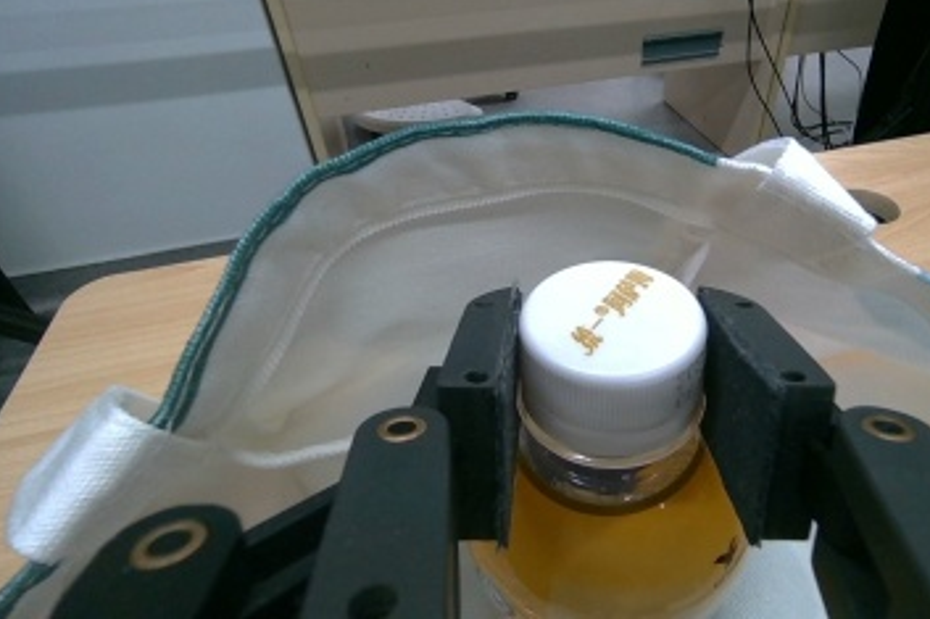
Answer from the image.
If only the right half of the picture were blacked out, would the white cap located at 615,367 be mostly blacked out too?
Answer: Yes
In a 1x2 grid whose cells are indexed by increasing x, which cell contains the bottle located at 628,538, column 1 or column 0?
Answer: Column 1
